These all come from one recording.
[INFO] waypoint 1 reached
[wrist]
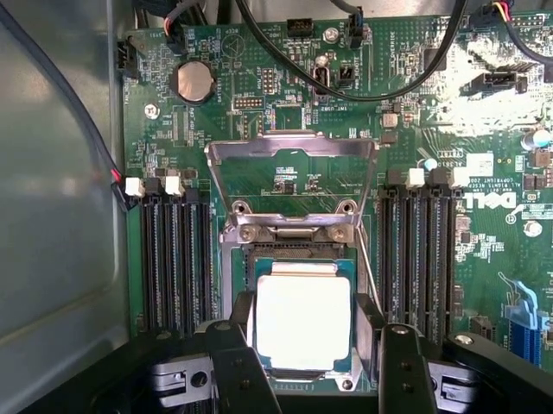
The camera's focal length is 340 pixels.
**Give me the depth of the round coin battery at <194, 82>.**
17.5 cm.

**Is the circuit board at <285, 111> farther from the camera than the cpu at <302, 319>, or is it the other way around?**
The circuit board.

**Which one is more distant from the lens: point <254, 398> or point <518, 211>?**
Point <518, 211>.

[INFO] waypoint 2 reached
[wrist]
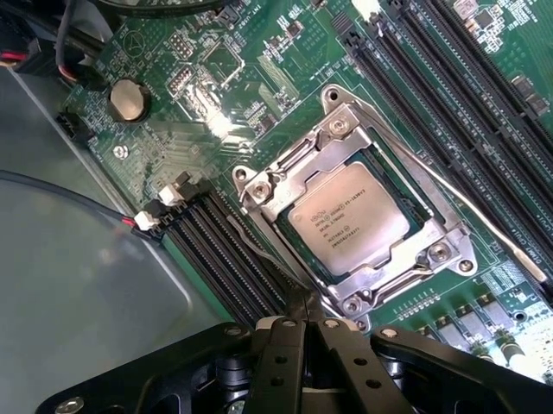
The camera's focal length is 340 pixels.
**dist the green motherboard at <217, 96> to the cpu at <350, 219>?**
8.6 cm.

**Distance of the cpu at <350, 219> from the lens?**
15.1 cm.

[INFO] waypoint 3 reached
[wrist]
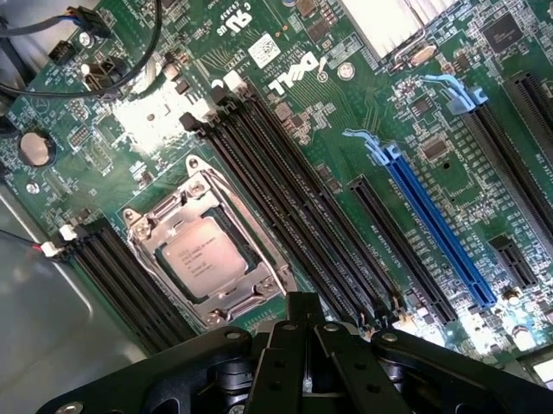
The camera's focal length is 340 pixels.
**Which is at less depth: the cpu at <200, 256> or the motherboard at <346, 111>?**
The motherboard.

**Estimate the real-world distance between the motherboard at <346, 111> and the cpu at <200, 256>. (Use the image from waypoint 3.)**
11.4 cm.

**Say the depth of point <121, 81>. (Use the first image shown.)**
18.2 cm.

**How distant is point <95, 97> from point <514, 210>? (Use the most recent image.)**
23.2 cm.

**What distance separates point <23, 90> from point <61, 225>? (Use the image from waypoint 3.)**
8.5 cm.

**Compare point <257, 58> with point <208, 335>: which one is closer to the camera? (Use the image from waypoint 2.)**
Point <208, 335>.

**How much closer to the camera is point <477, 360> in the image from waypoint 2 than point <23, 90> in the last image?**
11.8 cm.

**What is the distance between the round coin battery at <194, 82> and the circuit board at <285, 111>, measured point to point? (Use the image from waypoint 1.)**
4.9 cm.

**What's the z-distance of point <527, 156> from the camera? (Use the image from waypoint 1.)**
17.0 cm.

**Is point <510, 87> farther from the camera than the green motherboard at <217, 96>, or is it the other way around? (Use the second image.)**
The green motherboard at <217, 96>.

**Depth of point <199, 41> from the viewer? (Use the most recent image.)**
17.4 cm.

